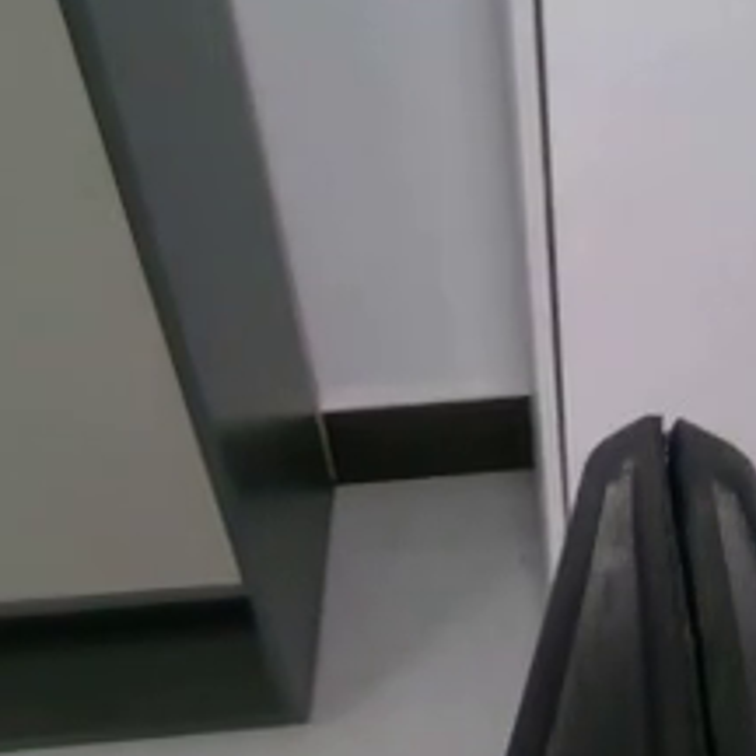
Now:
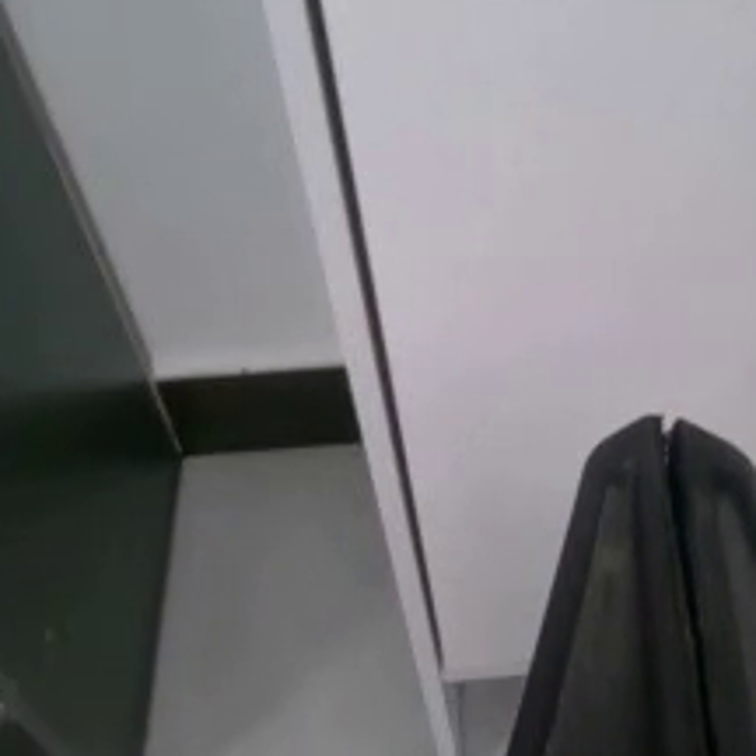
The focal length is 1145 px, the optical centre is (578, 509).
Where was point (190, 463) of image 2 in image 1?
[342, 491]
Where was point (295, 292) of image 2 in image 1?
[448, 335]
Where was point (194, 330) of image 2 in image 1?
[357, 371]
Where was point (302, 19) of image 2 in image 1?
[530, 21]
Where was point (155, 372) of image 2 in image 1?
[322, 406]
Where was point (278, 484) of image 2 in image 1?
[413, 502]
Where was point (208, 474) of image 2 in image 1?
[356, 500]
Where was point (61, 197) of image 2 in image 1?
[279, 253]
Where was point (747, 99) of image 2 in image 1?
out of view
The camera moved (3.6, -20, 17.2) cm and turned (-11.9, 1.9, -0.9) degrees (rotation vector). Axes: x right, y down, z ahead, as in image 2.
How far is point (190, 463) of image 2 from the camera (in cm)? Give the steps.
Match in image 1: (342, 491)
Lens distortion: small
Without the rotation = (342, 491) rotated by (11.9, -1.9, 0.9) degrees = (298, 244)
Disparity in y = 244 - 463 = -219 px
Pixels from centre = 244 - 509 = -265 px
Depth = (focal length * move down - pixels from centre * move ahead) / disparity = (1145 * (-20) - (-265) * 17.2) / (-219) = (-22900 - (-4558)) / (-219) = -18342 / (-219) = 83.8 cm
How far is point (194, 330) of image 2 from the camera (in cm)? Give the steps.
Match in image 1: (357, 371)
Lens distortion: small
Without the rotation = (357, 371) rotated by (11.9, -1.9, 0.9) degrees = (310, 114)
Disparity in y = 114 - 330 = -216 px
Pixels from centre = 114 - 509 = -395 px
Depth = (focal length * move down - pixels from centre * move ahead) / disparity = (1145 * (-20) - (-395) * 17.2) / (-216) = (-22900 - (-6794)) / (-216) = -16106 / (-216) = 74.6 cm
